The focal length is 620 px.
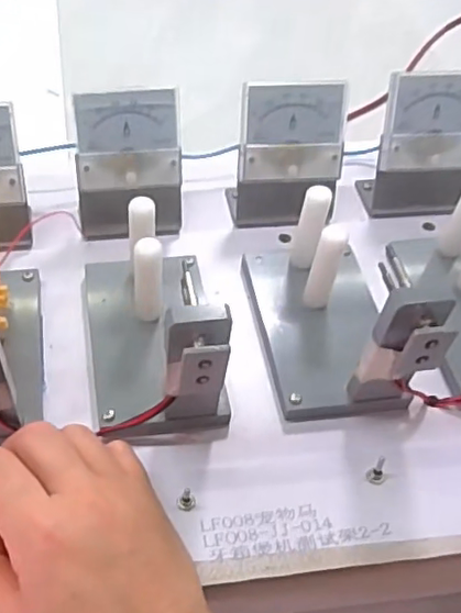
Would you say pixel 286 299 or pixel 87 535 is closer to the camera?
pixel 87 535

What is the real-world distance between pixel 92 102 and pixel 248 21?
0.436 metres

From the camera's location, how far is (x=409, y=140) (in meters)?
0.434

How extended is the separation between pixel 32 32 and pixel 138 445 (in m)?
0.568

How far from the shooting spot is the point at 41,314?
0.362 m

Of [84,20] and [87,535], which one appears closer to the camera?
[87,535]

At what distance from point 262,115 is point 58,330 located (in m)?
0.181

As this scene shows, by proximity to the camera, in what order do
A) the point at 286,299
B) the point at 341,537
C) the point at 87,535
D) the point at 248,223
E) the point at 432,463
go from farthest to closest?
the point at 248,223 > the point at 286,299 > the point at 432,463 > the point at 341,537 > the point at 87,535

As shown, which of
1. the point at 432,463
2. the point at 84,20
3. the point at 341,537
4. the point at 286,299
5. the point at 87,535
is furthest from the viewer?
the point at 84,20

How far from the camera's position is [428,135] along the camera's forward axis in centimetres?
43.7

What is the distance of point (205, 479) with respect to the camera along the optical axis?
0.991ft

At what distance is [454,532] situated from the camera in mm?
298

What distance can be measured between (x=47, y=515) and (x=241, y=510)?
10.5 cm

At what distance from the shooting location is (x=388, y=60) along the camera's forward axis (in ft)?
2.455

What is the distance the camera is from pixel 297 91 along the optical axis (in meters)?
0.413

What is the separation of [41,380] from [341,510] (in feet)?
0.563

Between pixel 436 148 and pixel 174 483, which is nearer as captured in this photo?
pixel 174 483

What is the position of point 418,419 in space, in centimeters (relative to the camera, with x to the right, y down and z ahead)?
(10.0, 6.4, 34.5)

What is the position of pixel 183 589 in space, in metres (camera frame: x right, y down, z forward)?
(-0.019, 0.117, 0.239)

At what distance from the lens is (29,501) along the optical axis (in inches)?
8.91

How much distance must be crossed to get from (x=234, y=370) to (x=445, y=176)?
0.683 ft

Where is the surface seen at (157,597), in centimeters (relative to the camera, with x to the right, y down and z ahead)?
(-2.8, 11.4, 22.6)

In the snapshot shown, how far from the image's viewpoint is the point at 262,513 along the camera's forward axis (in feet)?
0.963
